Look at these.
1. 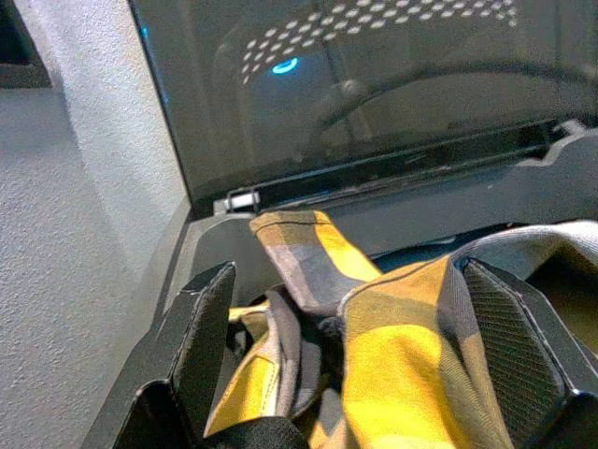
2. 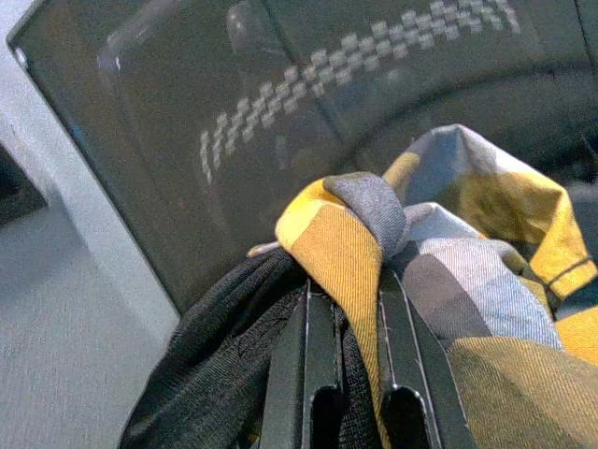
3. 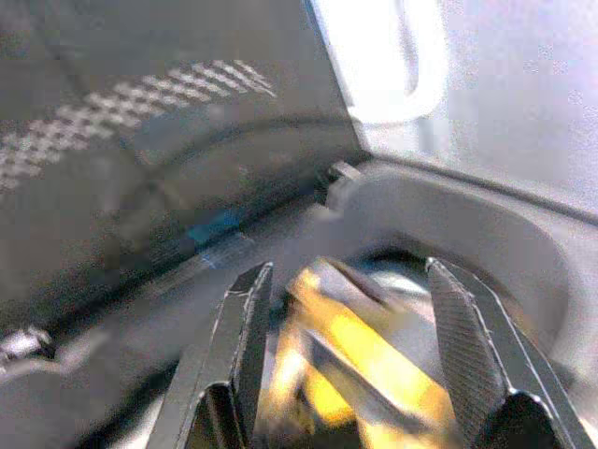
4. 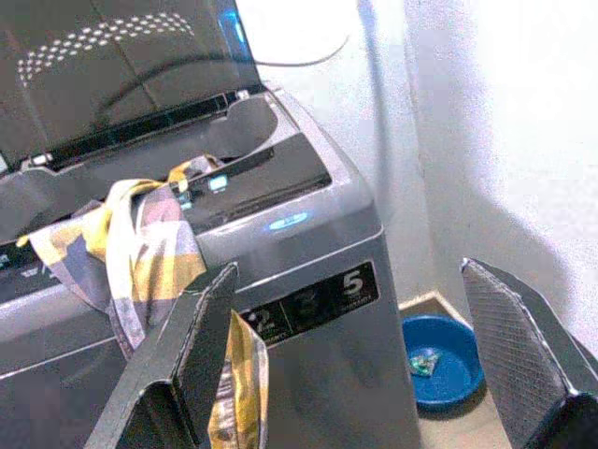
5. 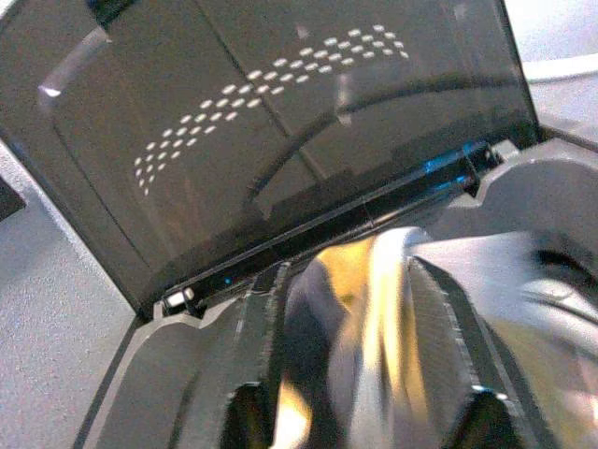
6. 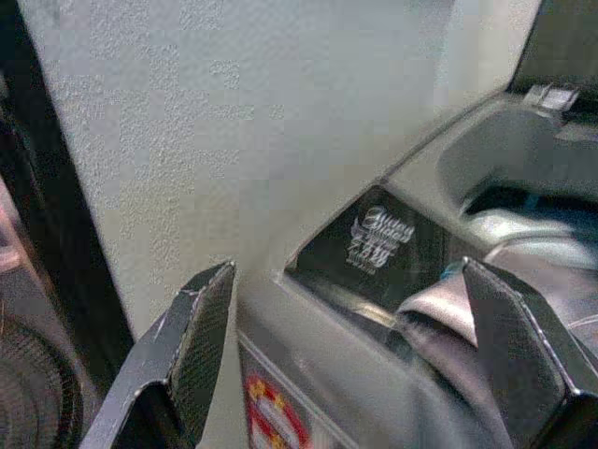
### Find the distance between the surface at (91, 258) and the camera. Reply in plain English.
29.2 centimetres.

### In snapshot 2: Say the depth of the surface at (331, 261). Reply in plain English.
Close to 9.1 centimetres.

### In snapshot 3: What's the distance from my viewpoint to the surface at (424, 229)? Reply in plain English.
Estimated at 38.1 centimetres.

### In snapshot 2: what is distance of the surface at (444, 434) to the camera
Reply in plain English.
About 6.4 centimetres from the camera.

